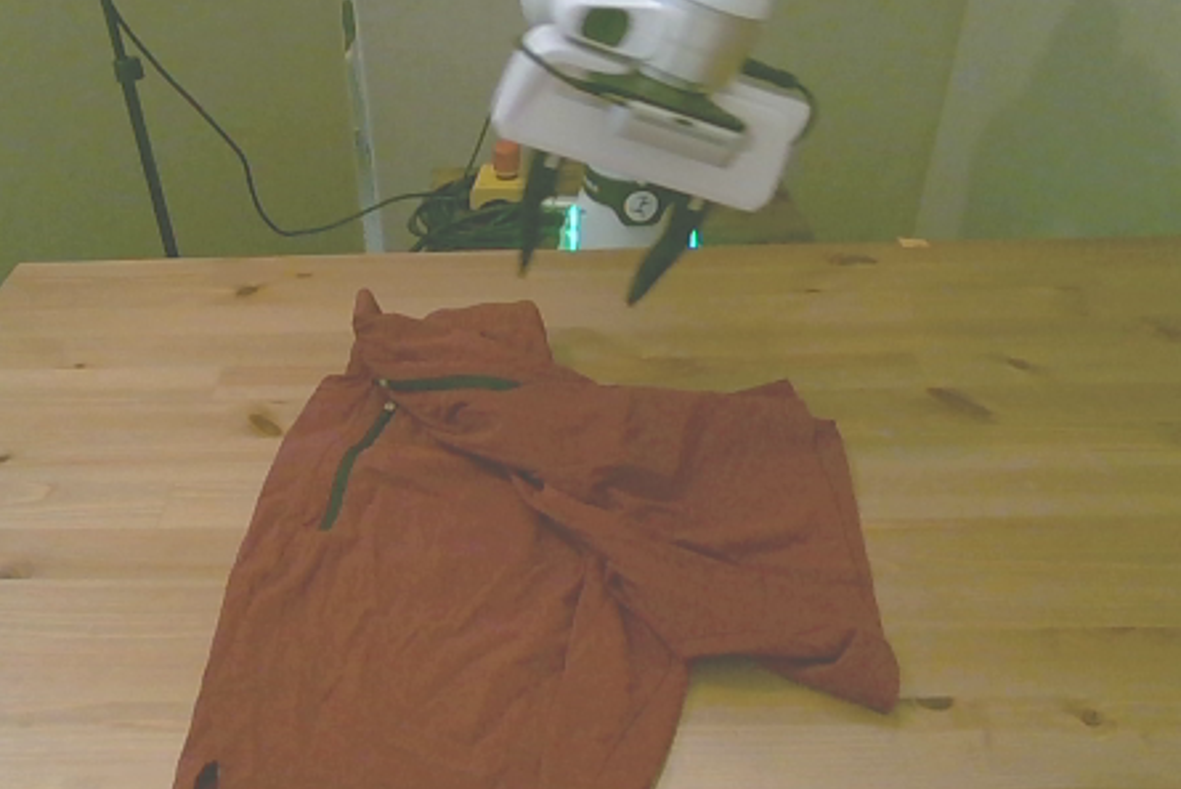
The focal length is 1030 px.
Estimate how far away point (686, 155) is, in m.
0.694
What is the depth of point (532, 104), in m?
0.667
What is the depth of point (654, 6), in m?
0.630
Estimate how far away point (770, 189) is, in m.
0.712
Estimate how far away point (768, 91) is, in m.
0.688
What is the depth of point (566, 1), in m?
0.643
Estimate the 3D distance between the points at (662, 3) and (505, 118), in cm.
12.1
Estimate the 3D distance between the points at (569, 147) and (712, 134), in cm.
9.7
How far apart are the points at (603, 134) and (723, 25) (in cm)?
10.4
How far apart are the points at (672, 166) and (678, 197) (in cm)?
3.0
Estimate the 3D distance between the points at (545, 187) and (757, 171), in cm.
14.5
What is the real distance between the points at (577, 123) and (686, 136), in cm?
7.5
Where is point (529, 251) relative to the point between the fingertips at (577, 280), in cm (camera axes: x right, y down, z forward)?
-3.7, -1.9, -2.9
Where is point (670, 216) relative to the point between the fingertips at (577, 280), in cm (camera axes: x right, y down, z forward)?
6.2, -4.3, -3.7
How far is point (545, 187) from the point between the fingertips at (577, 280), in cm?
8.7
